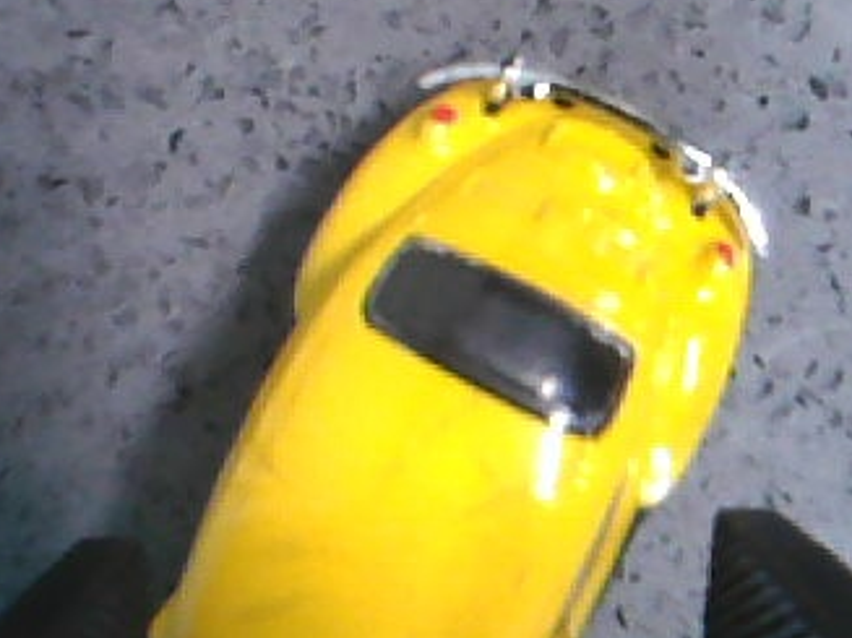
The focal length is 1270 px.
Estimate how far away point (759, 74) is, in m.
0.143
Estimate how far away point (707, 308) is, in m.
0.127
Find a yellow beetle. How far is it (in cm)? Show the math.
Location: (501, 371)
Opposite edges: (244, 426), (596, 602)
Size in the image = sqrt((596 - 244)^2 + (602 - 426)^2) = 394 px
True size: about 3.9 cm
Depth = focal length * true size / size in the image = 1270 * 3.9 / 394 = 12.6 cm
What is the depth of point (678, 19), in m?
0.144
